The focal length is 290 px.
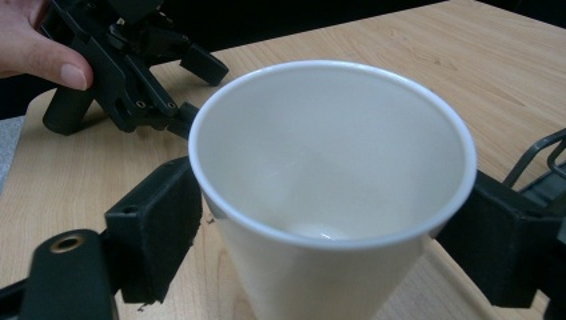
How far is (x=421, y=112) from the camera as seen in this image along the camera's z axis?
0.08m

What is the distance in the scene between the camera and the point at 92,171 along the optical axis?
211mm

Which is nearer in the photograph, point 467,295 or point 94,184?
point 467,295

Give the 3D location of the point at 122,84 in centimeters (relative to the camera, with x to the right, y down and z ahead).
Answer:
(-9.5, -4.4, 17.0)

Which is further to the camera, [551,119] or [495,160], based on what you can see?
[551,119]

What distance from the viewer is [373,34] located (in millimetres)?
369

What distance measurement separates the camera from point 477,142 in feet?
0.72

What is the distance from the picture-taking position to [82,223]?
179 mm

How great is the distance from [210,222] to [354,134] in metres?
0.11

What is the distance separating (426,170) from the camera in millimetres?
83

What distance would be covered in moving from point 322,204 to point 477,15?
0.44 meters

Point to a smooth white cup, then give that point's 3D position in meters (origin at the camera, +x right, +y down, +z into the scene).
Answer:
[330,194], at (0.020, 0.014, 0.123)

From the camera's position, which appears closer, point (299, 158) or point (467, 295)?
point (299, 158)

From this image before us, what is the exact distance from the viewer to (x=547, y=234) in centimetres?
6.1

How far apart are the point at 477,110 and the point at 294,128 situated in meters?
0.22

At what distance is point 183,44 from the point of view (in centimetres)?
25.6

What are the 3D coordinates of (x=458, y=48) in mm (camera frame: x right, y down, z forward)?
(204, -129, 334)

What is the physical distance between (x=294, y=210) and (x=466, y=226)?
6.9 cm
